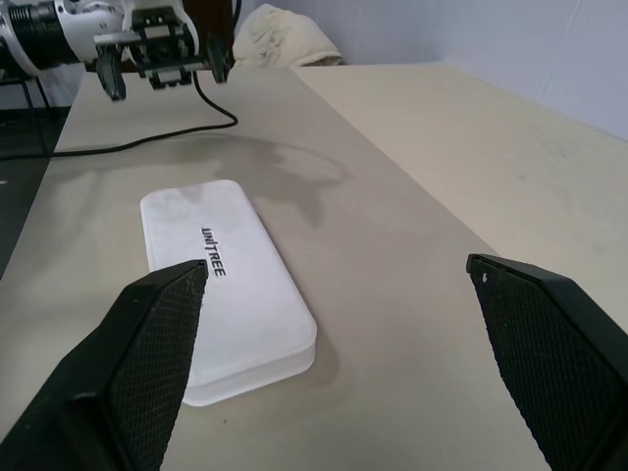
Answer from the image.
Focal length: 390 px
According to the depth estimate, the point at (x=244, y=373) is 21cm from the camera.
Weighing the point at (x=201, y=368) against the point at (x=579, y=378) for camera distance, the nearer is the point at (x=579, y=378).
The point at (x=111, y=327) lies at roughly 7cm from the camera.
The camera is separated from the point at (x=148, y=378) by 7cm.
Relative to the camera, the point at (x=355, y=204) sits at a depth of 39cm.
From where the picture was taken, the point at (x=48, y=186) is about 39cm away.
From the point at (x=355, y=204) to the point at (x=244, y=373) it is 23cm.
